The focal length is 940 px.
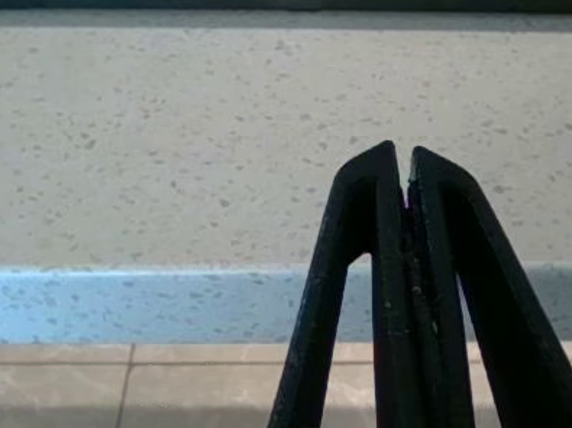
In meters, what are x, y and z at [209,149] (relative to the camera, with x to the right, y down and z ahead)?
(-0.028, -0.025, 0.366)

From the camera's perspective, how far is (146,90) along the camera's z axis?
396 millimetres

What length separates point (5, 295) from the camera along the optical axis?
332 millimetres

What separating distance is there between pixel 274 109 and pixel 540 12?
0.427ft

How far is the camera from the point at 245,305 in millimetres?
327

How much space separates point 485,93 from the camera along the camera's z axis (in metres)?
0.381

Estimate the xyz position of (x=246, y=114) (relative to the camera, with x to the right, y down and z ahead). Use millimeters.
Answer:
(-14, -40, 380)

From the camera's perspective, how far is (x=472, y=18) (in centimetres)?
41.8

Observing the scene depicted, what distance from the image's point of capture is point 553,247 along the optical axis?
1.043ft

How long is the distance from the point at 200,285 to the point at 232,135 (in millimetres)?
73

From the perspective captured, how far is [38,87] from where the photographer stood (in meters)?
0.400

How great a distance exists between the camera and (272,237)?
13.03 inches

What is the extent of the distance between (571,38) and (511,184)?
99mm

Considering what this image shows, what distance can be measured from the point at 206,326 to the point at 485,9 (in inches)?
7.59

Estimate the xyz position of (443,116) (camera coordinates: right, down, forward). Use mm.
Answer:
(63, -39, 372)

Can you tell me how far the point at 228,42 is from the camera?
0.416 meters
